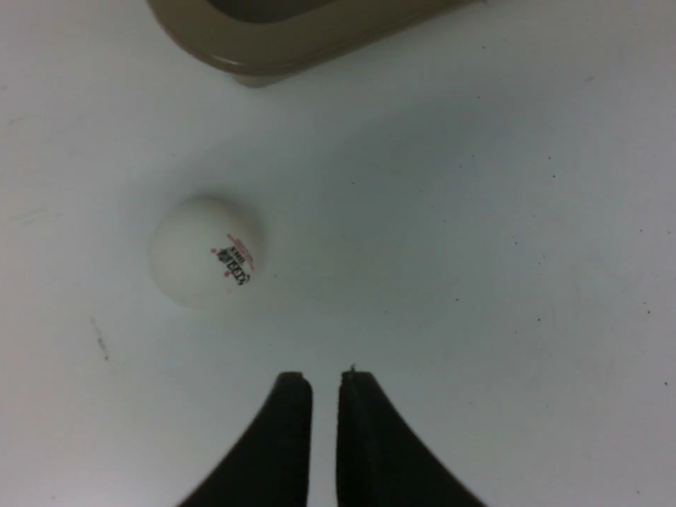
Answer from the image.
From where the picture was taken, the surface at (454, 68) is about 29.0 centimetres away.
The surface at (303, 348) sits 24.9 centimetres from the camera.
In this image, the depth of the surface at (320, 125) is roughly 27.1 centimetres.
